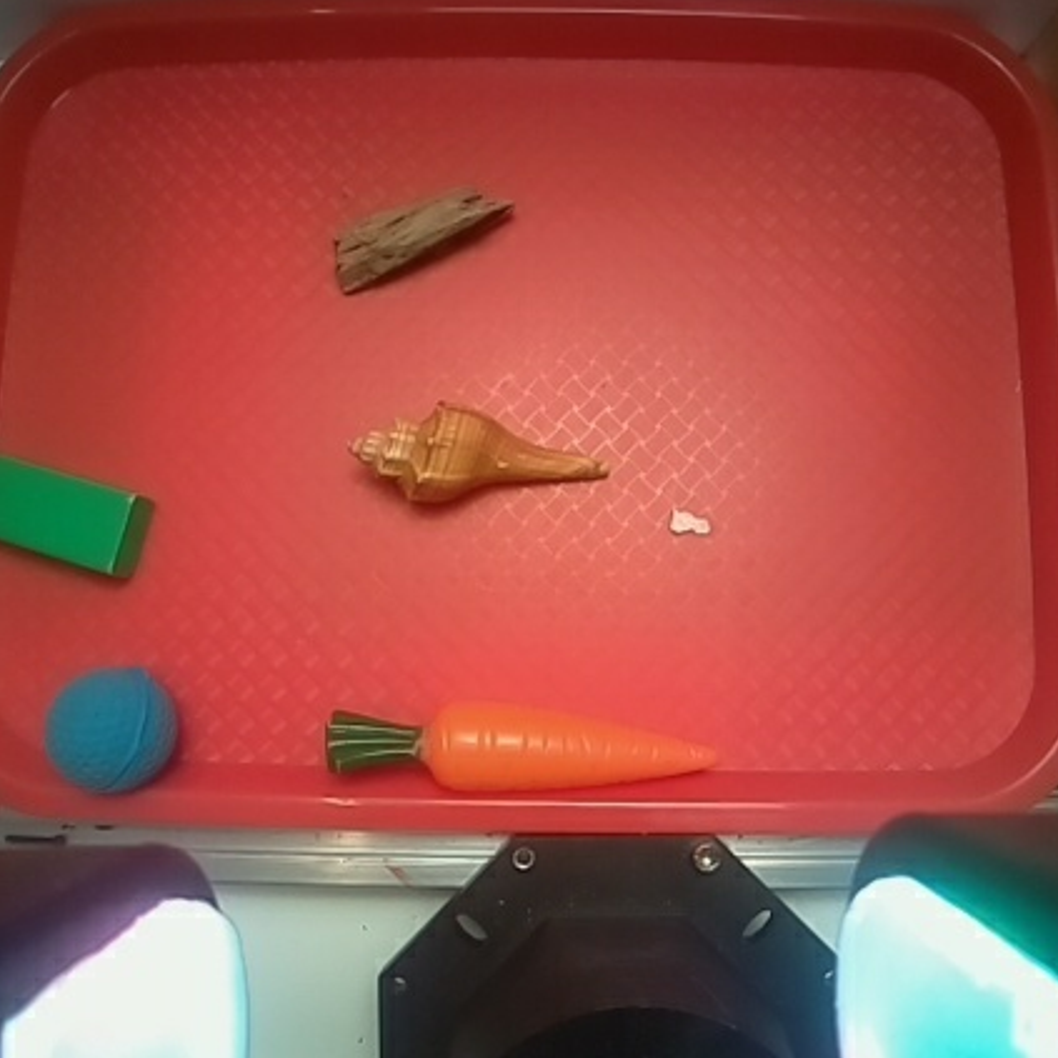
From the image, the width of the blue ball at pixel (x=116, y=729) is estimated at 4.1 centimetres.
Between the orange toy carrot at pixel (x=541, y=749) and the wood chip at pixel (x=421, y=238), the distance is 18.1 centimetres.
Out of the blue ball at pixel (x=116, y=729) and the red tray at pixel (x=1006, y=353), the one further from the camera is the red tray.
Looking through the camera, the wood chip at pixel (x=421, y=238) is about 28.8 centimetres away.
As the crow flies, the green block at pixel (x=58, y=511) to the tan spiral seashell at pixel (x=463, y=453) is 14.2 centimetres.
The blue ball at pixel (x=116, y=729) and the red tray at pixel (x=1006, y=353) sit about 33.7 centimetres from each other.
